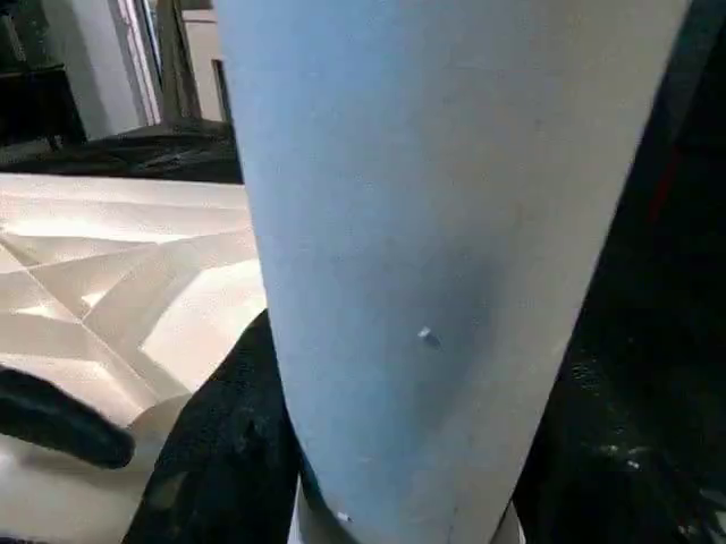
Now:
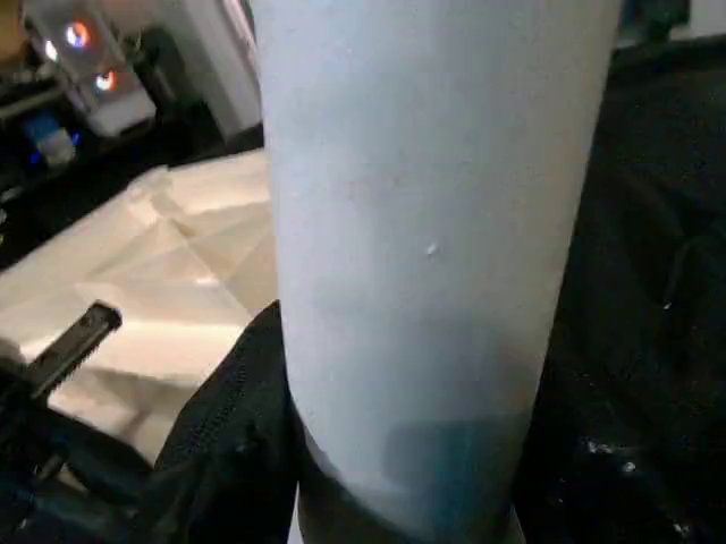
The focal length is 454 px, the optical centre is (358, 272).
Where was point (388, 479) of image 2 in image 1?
out of view
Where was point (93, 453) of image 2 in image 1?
out of view
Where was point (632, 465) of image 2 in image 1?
on the gripper
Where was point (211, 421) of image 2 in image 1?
on the gripper
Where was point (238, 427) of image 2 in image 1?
on the gripper
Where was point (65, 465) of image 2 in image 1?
out of view
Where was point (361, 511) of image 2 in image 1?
out of view
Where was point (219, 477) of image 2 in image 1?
on the gripper
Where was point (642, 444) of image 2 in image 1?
on the gripper
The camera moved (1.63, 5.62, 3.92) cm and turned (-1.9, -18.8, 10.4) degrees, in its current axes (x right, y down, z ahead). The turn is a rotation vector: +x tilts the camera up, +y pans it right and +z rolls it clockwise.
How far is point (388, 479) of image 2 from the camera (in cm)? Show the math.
Same point in image 1: out of view, so can't triangulate
Depth by eye ≈ 6.3 cm
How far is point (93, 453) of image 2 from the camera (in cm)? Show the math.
Same point in image 1: out of view, so can't triangulate
Depth by eye ≈ 17.1 cm
